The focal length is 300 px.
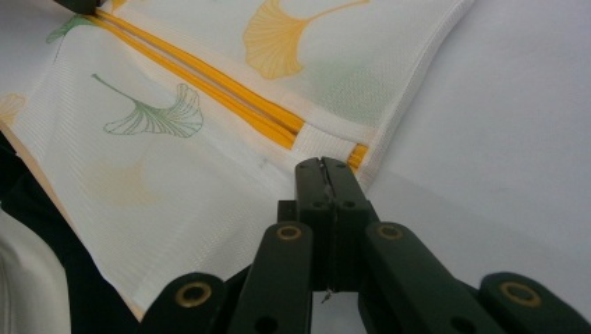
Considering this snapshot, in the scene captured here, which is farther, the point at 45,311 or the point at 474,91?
the point at 45,311

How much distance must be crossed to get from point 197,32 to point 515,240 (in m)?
0.167

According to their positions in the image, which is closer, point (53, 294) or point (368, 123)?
point (368, 123)

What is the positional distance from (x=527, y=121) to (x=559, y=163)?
1.6 cm

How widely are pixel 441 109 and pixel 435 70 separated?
1.7 centimetres

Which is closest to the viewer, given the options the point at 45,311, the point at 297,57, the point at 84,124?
the point at 297,57

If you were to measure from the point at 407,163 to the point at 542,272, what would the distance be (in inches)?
1.85

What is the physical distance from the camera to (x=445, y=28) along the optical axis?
11.8 centimetres

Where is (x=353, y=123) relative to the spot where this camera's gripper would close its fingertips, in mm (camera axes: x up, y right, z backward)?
(21, 10, 13)

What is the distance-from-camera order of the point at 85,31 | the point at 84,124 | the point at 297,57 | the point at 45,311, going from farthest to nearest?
the point at 45,311 → the point at 85,31 → the point at 84,124 → the point at 297,57

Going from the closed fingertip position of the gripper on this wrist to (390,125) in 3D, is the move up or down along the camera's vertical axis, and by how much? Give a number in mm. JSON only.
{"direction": "up", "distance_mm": 20}

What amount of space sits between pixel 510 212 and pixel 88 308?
0.310 metres

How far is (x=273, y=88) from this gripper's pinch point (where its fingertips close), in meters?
0.042

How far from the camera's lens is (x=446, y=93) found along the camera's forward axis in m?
0.109

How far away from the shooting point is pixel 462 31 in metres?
0.115

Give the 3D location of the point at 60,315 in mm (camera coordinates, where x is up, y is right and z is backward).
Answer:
(-126, -199, -255)

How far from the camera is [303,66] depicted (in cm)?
11.8

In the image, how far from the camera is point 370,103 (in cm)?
9.9

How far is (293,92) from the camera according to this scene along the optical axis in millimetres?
115

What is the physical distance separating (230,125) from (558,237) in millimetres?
111

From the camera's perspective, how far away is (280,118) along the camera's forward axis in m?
0.111

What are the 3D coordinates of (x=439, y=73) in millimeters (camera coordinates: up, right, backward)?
(35, 54, -112)

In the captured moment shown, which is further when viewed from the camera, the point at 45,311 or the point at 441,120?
the point at 45,311

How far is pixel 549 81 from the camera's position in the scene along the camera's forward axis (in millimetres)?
99

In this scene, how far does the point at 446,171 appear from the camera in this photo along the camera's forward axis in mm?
99

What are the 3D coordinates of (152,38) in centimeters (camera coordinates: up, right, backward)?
(7.4, -8.2, -17.4)

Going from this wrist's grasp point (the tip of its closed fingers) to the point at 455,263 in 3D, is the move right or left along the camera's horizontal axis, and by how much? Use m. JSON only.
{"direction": "right", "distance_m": 0.039}
